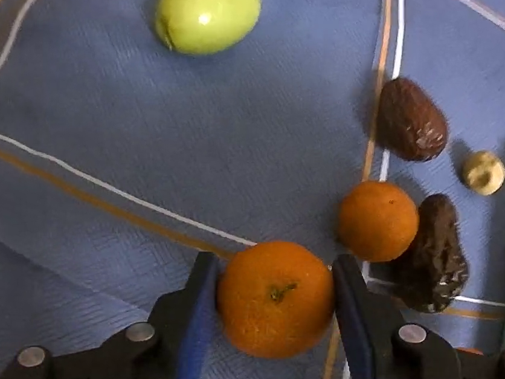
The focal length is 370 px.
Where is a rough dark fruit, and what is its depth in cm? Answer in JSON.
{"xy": [411, 124], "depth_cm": 16.5}
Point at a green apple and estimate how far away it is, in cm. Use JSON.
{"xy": [212, 7], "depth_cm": 14.7}
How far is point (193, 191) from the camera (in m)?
0.152
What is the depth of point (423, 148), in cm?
16.7
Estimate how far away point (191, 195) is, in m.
0.151
